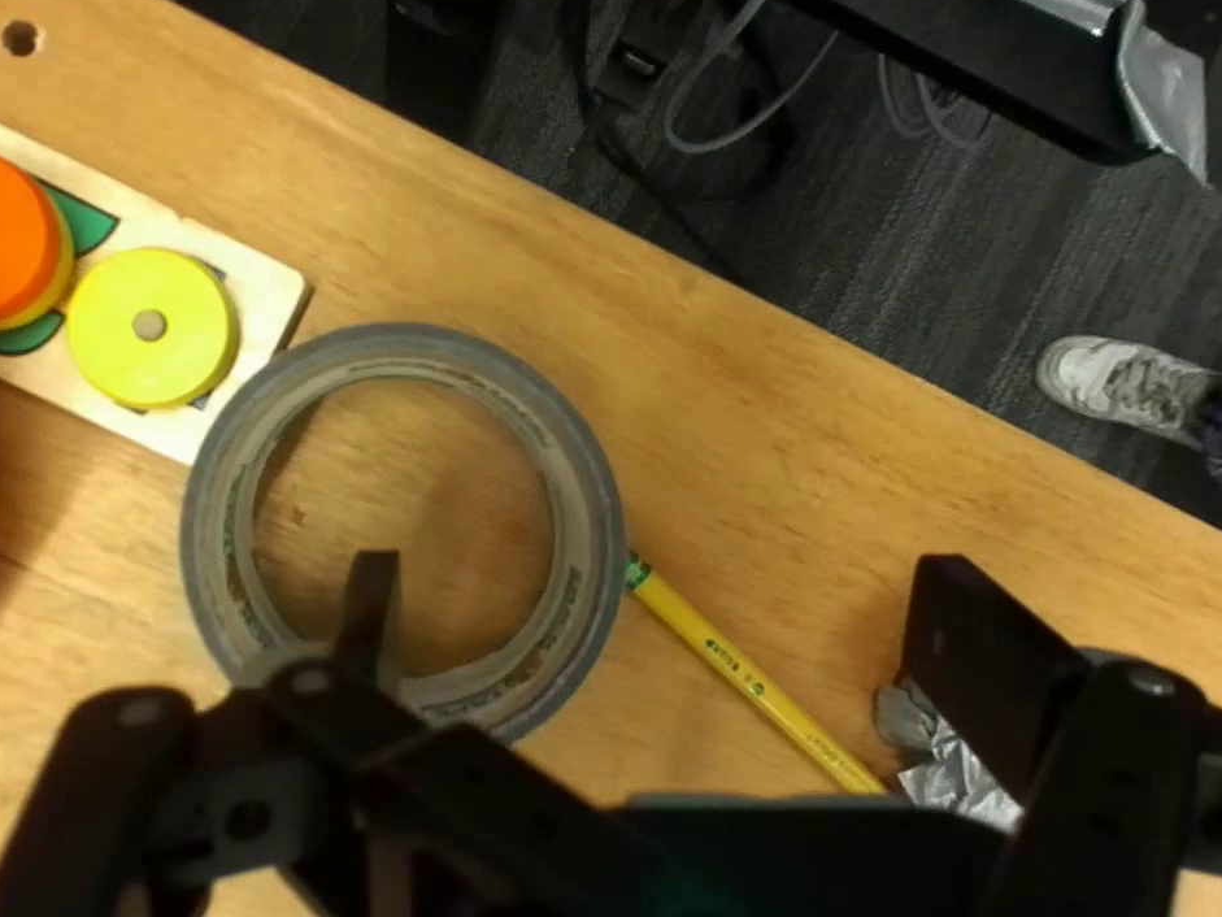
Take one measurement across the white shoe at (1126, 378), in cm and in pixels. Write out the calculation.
True span ≈ 9.8 cm
Endpoints: (1114, 421), (1137, 344)
Span in the image = sqrt((1137 - 1114)^2 + (421 - 344)^2) = 80 px
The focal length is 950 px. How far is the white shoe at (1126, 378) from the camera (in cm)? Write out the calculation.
Depth = focal length * true span / span in the image = 950 * 9.8 / 80 = 116.4 cm
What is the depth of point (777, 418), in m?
0.251
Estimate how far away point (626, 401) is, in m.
0.247
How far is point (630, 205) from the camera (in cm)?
116.4
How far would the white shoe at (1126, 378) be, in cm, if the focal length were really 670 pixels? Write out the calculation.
Depth = focal length * true span / span in the image = 670 * 9.8 / 80 = 82.1 cm
